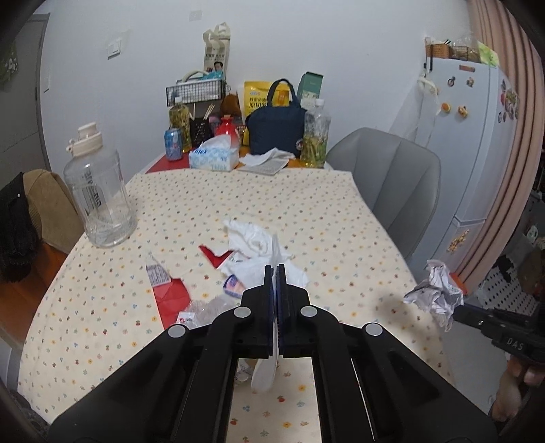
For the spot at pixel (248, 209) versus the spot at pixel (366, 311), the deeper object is the spot at pixel (248, 209).
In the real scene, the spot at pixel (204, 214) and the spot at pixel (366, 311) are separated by 35.0 cm, point to point.
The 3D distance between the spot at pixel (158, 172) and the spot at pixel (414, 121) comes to 135.9 cm.
